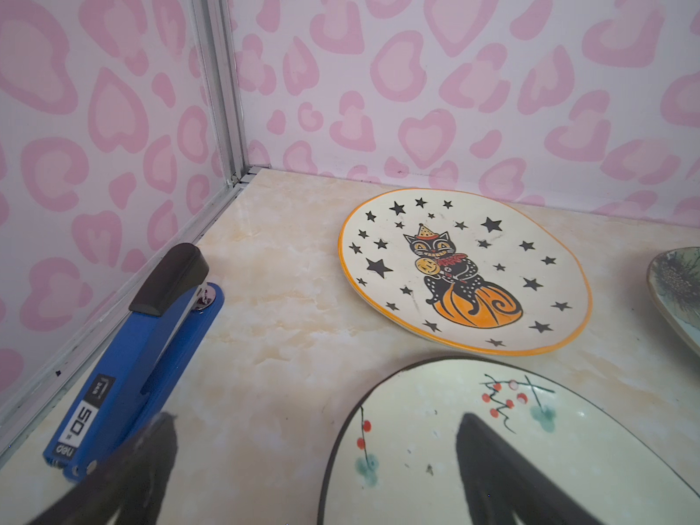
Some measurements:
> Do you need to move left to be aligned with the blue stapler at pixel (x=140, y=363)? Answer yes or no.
yes
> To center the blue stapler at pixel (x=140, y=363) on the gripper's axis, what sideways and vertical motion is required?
It's 10.7 cm left and 4.9 cm down.
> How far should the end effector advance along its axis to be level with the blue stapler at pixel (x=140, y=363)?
7.9 cm from the fingertips.
